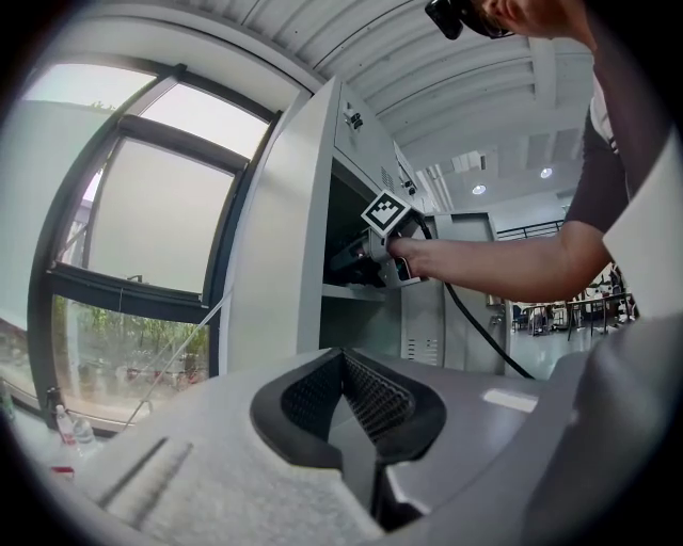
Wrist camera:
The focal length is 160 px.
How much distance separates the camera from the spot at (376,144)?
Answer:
40.6 cm
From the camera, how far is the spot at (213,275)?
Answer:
64.9 cm
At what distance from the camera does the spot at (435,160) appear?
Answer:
135.6 cm
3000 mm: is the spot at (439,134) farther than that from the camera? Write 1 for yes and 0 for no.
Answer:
0
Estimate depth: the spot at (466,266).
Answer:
19.5 cm
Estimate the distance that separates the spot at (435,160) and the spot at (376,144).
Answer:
152.4 cm
